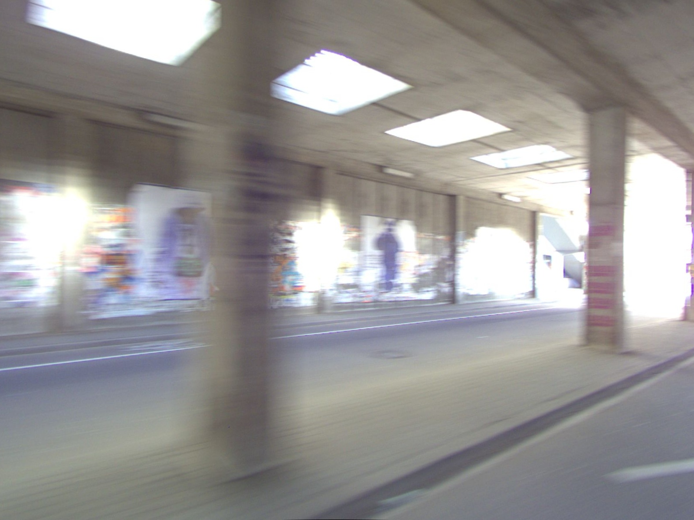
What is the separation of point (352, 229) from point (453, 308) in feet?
16.4

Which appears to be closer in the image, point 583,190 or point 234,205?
point 234,205

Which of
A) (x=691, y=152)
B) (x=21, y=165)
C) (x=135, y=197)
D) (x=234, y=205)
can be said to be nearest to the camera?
(x=234, y=205)

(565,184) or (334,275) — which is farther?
(565,184)

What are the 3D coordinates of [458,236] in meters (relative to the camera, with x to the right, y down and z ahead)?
(4.79, -0.95, 18.42)

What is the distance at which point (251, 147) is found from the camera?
9.32ft

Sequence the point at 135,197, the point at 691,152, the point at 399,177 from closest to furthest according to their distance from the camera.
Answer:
the point at 135,197
the point at 691,152
the point at 399,177

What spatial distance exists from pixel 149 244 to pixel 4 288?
9.65 ft

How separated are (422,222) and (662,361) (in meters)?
10.8

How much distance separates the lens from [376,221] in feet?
50.8

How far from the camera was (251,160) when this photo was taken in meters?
2.90

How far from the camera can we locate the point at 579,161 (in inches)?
313

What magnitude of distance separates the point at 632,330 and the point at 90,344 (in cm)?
1171

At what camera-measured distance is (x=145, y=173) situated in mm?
10225

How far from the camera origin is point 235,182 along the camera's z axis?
9.03ft

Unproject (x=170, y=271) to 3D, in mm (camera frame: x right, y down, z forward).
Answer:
(-4442, 291, 10676)

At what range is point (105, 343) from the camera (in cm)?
848

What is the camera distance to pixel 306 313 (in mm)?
12959

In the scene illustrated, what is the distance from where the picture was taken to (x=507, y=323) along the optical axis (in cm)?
1191

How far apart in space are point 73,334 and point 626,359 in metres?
10.2

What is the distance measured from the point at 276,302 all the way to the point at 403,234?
13.8 meters

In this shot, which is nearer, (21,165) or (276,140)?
(276,140)

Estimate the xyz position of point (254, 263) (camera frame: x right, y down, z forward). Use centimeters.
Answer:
(-62, 2, 287)
